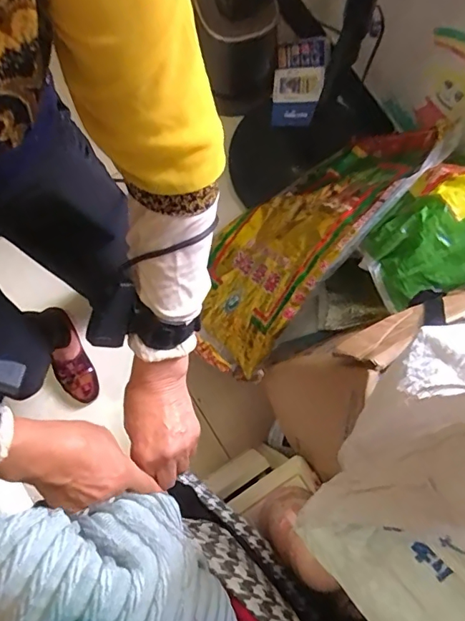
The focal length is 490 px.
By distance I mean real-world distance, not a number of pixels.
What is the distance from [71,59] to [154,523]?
0.319 meters

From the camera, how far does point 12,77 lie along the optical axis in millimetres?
285

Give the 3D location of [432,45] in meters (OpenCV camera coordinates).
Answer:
(0.424, -0.561, 1.050)

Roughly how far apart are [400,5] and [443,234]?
62.8cm

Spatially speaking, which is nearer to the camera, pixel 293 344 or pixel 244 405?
pixel 293 344

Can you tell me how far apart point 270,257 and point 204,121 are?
712 mm

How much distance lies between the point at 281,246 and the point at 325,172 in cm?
33.8

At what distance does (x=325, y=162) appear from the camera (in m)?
1.272

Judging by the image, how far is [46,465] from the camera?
41.8cm

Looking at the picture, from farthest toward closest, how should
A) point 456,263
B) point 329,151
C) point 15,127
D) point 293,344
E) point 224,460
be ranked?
point 329,151
point 224,460
point 293,344
point 456,263
point 15,127

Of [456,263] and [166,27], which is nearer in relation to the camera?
[166,27]

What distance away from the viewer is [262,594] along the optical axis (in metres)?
0.378

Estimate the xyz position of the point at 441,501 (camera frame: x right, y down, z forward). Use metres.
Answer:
(0.109, 0.099, 0.255)

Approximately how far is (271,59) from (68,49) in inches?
45.59

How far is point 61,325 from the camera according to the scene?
1170mm

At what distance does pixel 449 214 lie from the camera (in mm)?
756

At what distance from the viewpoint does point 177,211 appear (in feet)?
1.318

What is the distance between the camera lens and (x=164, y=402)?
1.661ft

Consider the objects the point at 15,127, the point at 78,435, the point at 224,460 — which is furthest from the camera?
the point at 224,460

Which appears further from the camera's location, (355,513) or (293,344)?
(293,344)

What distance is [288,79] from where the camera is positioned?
132.1 cm

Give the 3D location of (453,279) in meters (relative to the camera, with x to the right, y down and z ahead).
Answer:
(0.337, -0.047, 0.751)

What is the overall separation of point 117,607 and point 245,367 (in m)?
0.704
